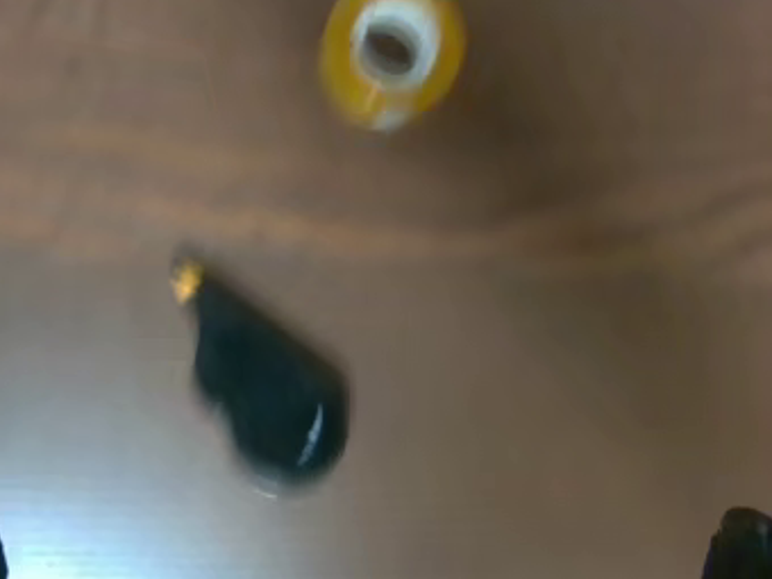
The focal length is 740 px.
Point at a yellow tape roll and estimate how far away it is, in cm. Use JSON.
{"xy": [391, 48], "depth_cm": 30.4}
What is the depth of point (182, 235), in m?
0.29
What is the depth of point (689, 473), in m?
0.33
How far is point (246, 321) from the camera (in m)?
0.29
